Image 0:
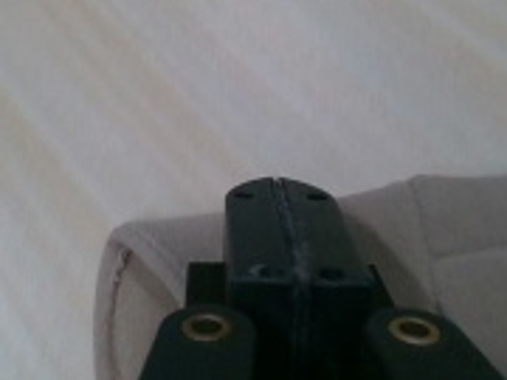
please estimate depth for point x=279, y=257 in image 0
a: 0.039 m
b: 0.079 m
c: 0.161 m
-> b: 0.079 m
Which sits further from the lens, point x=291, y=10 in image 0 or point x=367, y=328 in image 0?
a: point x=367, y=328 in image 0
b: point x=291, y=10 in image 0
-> b: point x=291, y=10 in image 0
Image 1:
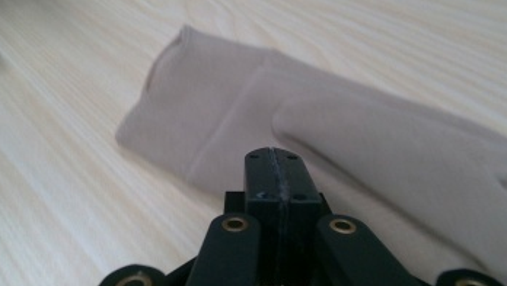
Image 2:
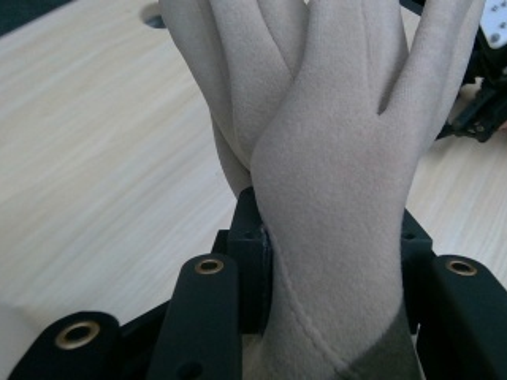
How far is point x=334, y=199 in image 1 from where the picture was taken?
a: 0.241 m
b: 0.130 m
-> b: 0.130 m
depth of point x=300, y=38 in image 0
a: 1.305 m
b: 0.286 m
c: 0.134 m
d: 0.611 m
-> c: 0.134 m
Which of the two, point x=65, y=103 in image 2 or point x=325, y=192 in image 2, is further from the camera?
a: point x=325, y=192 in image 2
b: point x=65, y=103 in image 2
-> b: point x=65, y=103 in image 2
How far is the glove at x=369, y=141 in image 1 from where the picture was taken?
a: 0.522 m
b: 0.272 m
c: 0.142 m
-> c: 0.142 m
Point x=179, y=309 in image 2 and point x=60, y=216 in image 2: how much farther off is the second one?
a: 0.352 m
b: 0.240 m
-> b: 0.240 m
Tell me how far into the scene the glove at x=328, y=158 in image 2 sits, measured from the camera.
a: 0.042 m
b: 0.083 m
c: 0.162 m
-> b: 0.083 m
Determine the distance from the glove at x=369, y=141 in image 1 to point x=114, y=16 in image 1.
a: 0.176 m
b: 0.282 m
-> a: 0.176 m
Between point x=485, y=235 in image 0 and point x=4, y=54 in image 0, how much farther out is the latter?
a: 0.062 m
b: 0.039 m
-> b: 0.039 m
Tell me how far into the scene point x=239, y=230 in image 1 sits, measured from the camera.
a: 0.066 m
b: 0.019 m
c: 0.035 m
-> a: 0.066 m
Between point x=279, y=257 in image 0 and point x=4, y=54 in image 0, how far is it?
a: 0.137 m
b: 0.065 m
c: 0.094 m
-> c: 0.094 m
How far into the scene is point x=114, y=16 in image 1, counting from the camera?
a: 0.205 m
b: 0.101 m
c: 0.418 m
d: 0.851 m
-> a: 0.205 m
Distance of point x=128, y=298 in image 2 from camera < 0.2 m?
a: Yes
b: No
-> b: No
